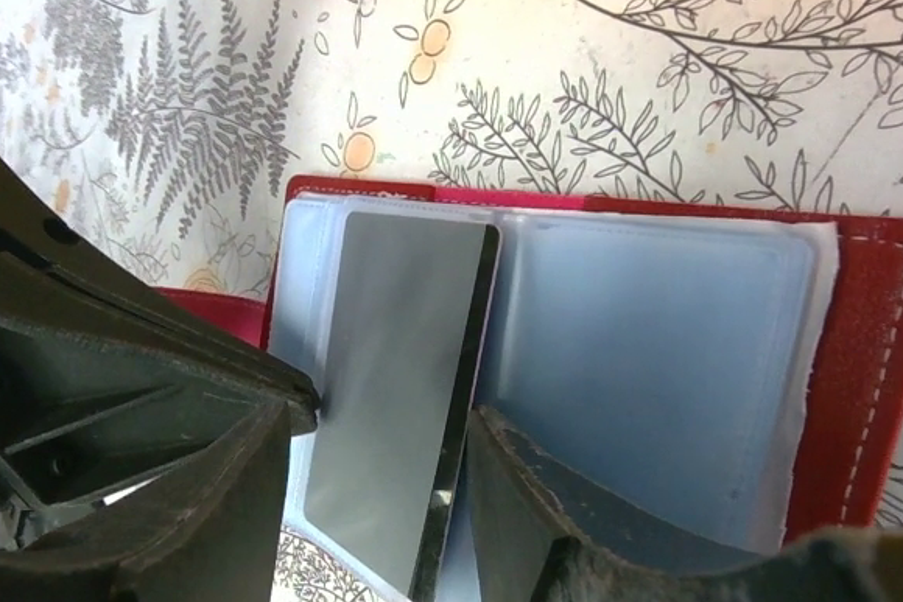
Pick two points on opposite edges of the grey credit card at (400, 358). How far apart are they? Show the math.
Physical size ≈ 8.5 cm
Endpoints: (364, 563), (425, 218)
Apparent size = √((425 - 364)² + (563 - 218)²) = 350 px
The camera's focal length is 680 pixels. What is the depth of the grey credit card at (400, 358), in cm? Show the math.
Distance from the camera = focal length × physical size / apparent size = 680 × 8.5 / 350 = 16.5 cm
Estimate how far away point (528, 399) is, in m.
0.137
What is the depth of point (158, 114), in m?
0.285
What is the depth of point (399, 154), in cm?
17.8
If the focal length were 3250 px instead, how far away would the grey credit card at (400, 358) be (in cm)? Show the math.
Distance from the camera = focal length × physical size / apparent size = 3250 × 8.5 / 350 = 78.9 cm
